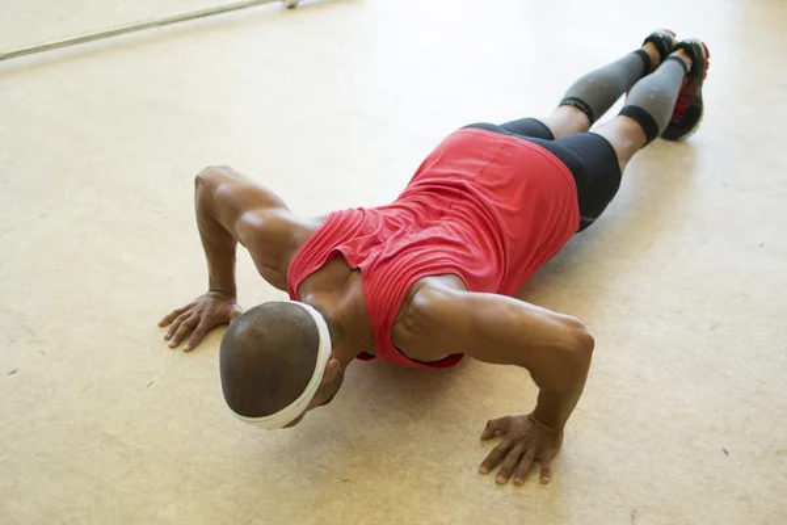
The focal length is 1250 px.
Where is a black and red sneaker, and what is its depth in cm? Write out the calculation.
Position in the image: (689, 93)
Endpoints: (680, 139), (699, 41)
Size in the image = sqrt((699 - 680)^2 + (139 - 41)^2) = 100 px
Physical size: about 27.5 cm
Distance from the camera = focal length * physical size / size in the image = 1250 * 27.5 / 100 = 343.8 cm
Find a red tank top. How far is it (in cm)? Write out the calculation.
Position in the image: (450, 229)
Endpoints: (290, 297), (571, 176)
Size in the image = sqrt((571 - 290)^2 + (297 - 176)^2) = 306 px
Physical size: about 66.8 cm
Distance from the camera = focal length * physical size / size in the image = 1250 * 66.8 / 306 = 272.9 cm
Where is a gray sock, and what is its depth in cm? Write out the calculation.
Position in the image: (606, 84)
Endpoints: (562, 105), (648, 57)
Size in the image = sqrt((648 - 562)^2 + (105 - 57)^2) = 98 px
Physical size: about 26.1 cm
Distance from the camera = focal length * physical size / size in the image = 1250 * 26.1 / 98 = 332.9 cm
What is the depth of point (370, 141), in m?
3.528
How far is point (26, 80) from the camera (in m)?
3.953
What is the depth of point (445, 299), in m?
2.414
